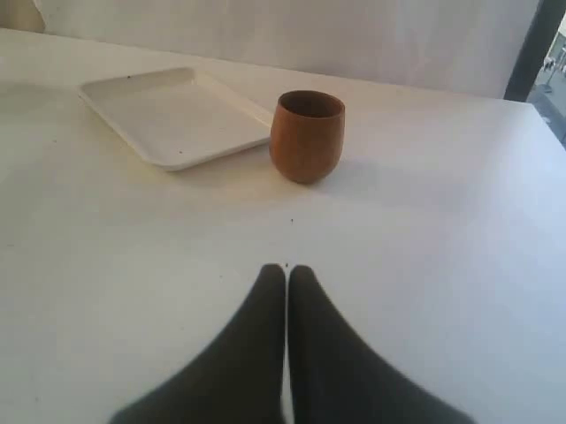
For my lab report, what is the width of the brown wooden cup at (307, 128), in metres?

0.071 m

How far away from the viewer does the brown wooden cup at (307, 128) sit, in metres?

0.398 m

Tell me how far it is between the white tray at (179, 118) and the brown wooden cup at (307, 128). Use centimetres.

20.5 cm

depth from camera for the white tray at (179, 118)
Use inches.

21.1 in

